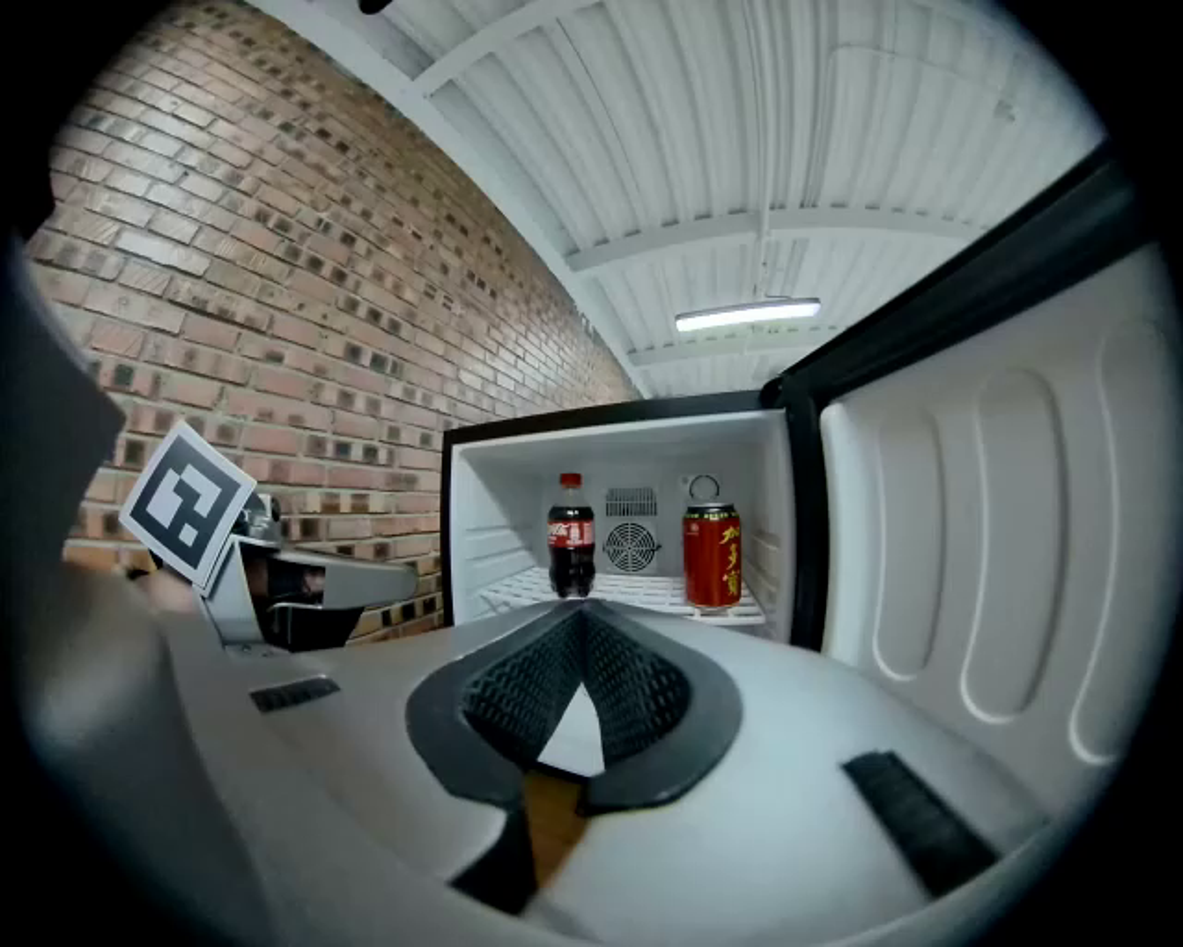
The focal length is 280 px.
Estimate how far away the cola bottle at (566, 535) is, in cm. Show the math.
Real size ≈ 5.8 cm
Edges: (548, 535), (594, 535)
Size in the image = 594 - 548 = 46 px
Distance = focal length * real size / size in the image = 280 * 5.8 / 46 = 35.3 cm
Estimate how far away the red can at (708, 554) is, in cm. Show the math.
Real size ≈ 5.9 cm
Edges: (684, 554), (740, 554)
Size in the image = 740 - 684 = 56 px
Distance = focal length * real size / size in the image = 280 * 5.9 / 56 = 29.5 cm
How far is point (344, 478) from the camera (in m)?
0.52
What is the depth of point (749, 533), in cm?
30.2
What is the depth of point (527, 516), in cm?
47.6
